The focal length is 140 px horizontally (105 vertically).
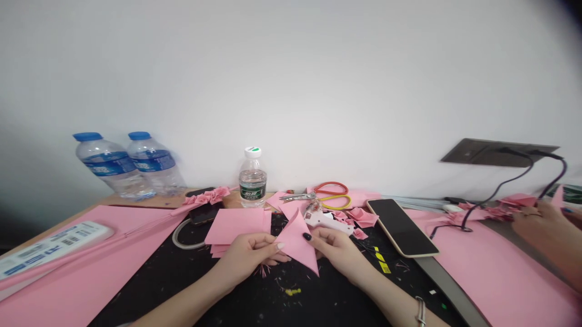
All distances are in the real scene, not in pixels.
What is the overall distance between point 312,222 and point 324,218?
0.032 m

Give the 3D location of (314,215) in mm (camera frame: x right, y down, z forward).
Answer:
(56, 166, 347)

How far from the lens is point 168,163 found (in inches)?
13.40

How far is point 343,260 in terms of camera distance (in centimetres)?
22.1

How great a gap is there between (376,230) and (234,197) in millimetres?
399

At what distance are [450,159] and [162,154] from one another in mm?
715

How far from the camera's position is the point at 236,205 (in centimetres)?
40.1

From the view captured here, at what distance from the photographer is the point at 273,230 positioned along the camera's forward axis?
0.331 metres

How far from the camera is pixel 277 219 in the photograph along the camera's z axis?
0.361m

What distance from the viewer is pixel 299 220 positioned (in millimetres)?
265

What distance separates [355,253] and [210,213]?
348 millimetres

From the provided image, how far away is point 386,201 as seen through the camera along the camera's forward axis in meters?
0.402

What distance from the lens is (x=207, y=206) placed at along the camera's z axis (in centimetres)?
36.8

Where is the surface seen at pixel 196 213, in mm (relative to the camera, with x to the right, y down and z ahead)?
(-238, 167, 362)

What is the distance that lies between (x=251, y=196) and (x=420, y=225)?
440mm

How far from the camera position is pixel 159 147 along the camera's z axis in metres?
0.345

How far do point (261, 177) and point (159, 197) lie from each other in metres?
0.309

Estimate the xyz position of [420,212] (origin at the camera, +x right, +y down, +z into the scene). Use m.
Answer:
(0.374, 0.187, 0.415)
